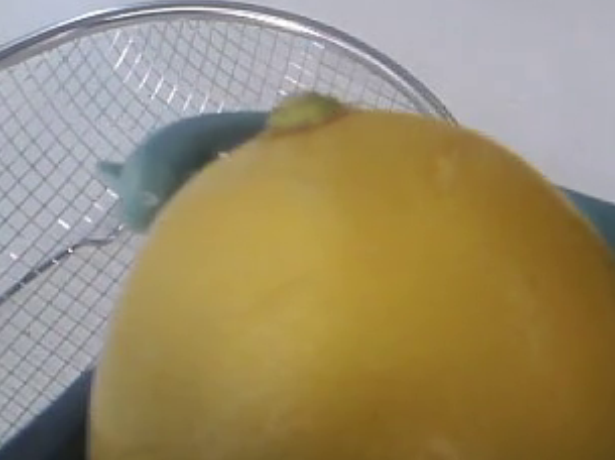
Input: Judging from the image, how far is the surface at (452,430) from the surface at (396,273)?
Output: The direct distance between the surface at (452,430) and the surface at (396,273) works out to 1.3 cm.
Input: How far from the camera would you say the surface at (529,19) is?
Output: Relative to the camera, the surface at (529,19) sits at a depth of 43.8 cm.
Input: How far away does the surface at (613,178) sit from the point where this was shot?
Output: In this image, the depth of the surface at (613,178) is roughly 39.2 cm.
